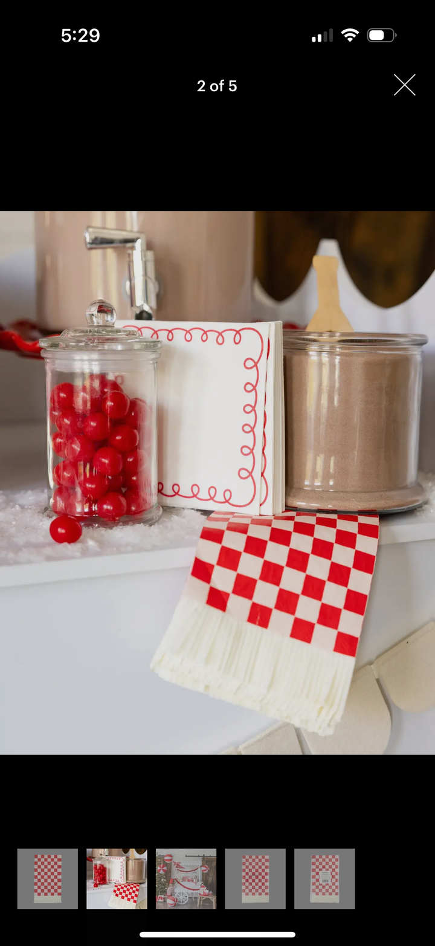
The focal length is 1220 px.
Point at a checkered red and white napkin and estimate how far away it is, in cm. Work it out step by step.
Pixel: (274, 614)
Opposite edges: (217, 696), (342, 515)
Size in pixels = √((342 − 217)² + (696 − 515)²) = 220 px
Physical size ≈ 14.1 cm
Distance from the camera = focal length × physical size ÷ size in pixels = 1220 × 14.1 ÷ 220 = 78.2 cm
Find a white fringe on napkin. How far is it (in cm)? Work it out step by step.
Pixel: (254, 668)
Opposite edges: (165, 634), (344, 700)
Size in pixels = √((344 − 165)² + (700 − 634)²) = 191 px
Physical size ≈ 12.2 cm
Distance from the camera = focal length × physical size ÷ size in pixels = 1220 × 12.2 ÷ 191 = 77.9 cm
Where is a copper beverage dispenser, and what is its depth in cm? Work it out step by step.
Pixel: (143, 237)
Opposite edges: (37, 263), (251, 263)
Size in pixels = 251 − 37 = 214 px
Physical size ≈ 18.4 cm
Distance from the camera = focal length × physical size ÷ size in pixels = 1220 × 18.4 ÷ 214 = 104.9 cm
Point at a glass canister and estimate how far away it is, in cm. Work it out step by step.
Pixel: (102, 422)
Opposite edges: (98, 299), (106, 524)
Size in pixels = √((106 − 98)² + (524 − 299)²) = 225 px
Physical size ≈ 15.3 cm
Distance from the camera = focal length × physical size ÷ size in pixels = 1220 × 15.3 ÷ 225 = 83.0 cm
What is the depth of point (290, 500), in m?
0.86
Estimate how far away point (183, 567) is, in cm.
79.8
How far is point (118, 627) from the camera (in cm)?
78.9
